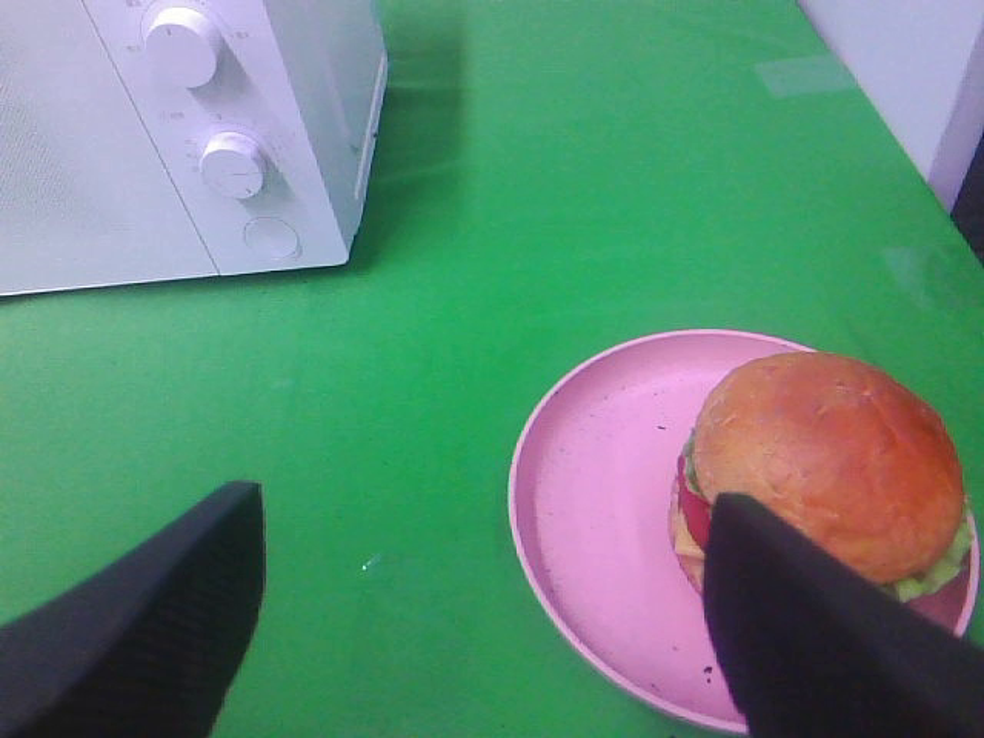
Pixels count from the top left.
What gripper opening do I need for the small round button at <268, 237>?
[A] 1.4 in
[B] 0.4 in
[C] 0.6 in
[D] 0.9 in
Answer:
A
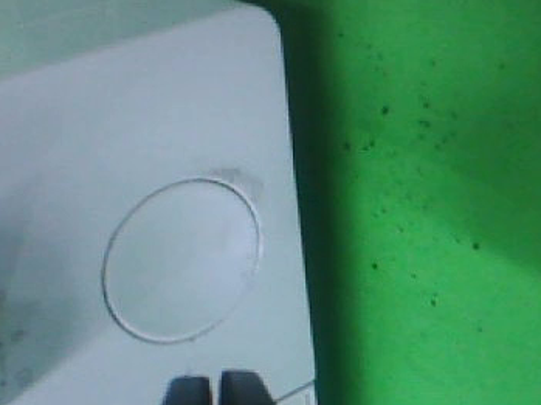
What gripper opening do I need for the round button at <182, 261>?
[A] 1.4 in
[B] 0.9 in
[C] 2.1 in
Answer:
A
